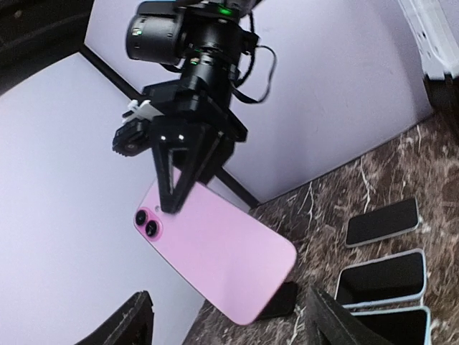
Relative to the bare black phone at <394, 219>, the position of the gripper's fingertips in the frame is lower.
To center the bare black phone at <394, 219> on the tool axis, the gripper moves 29.0 cm to the right and 12.6 cm down.
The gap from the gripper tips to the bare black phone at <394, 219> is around 38.8 cm.
